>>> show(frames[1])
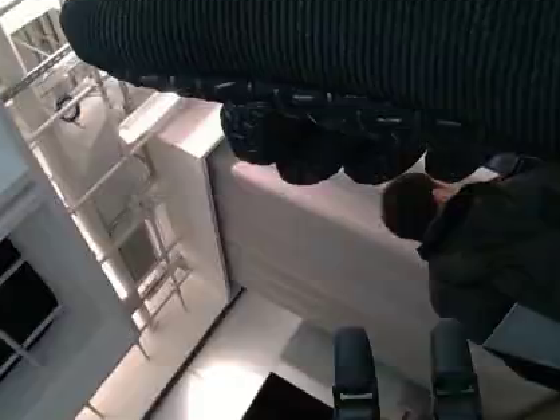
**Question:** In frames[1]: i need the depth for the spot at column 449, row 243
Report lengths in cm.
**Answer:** 142 cm

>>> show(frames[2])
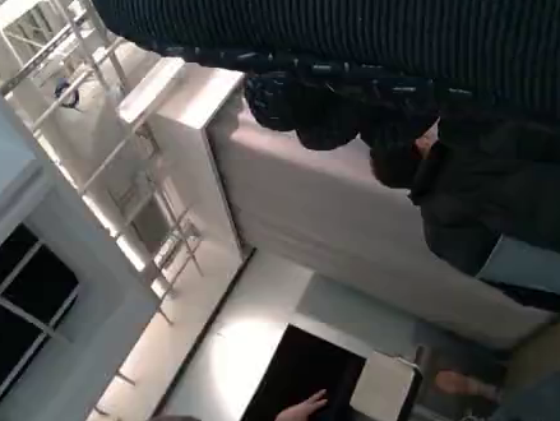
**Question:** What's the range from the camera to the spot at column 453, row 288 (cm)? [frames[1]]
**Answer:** 143 cm

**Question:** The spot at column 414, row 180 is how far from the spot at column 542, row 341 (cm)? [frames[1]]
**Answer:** 57 cm

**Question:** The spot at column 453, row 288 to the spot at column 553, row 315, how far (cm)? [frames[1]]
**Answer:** 32 cm

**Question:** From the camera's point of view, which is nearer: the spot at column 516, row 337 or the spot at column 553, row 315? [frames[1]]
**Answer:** the spot at column 553, row 315

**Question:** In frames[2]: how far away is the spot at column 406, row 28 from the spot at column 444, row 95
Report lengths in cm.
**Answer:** 1 cm

